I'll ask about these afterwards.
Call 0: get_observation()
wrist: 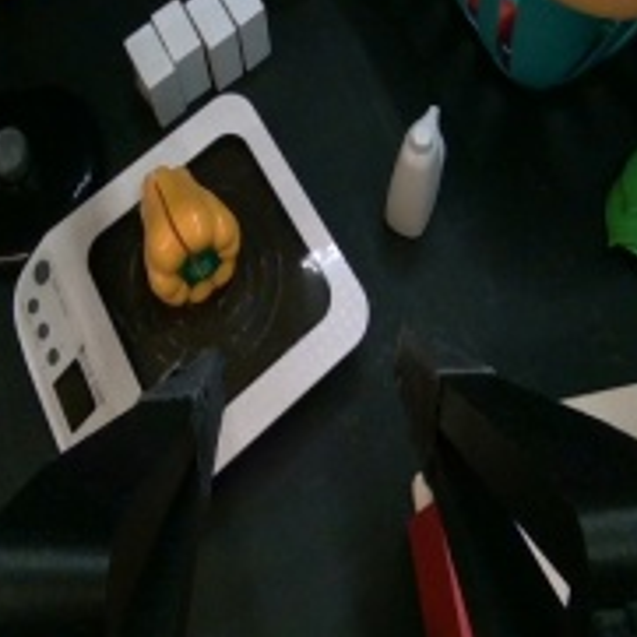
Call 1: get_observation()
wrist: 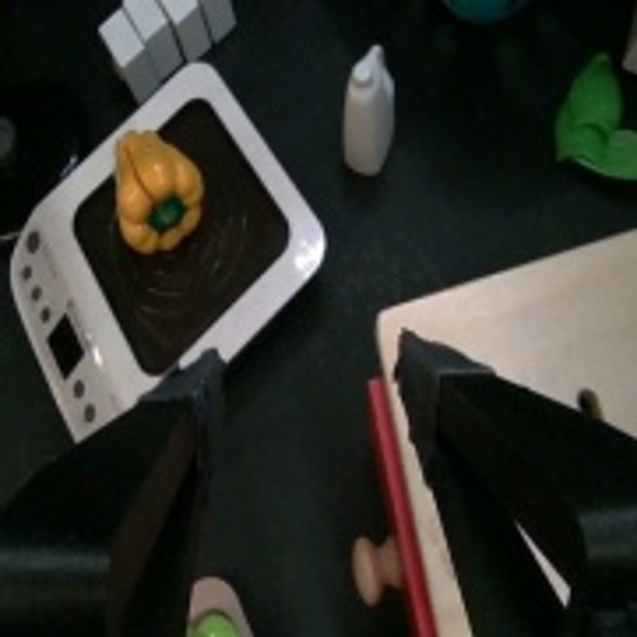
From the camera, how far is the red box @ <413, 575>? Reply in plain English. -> Somewhere near 23.0 cm.
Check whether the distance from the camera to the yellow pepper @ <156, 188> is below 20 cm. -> Nope.
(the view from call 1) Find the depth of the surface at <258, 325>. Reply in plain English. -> About 32.8 cm from the camera.
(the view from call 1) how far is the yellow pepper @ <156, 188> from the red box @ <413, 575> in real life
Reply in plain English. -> It's about 20.5 cm.
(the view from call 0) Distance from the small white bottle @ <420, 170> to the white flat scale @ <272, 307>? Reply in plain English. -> My estimate is 10.2 cm.
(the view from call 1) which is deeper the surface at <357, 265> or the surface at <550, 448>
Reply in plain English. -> It would be the surface at <357, 265>.
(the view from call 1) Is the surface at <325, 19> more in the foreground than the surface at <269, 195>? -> Nope.
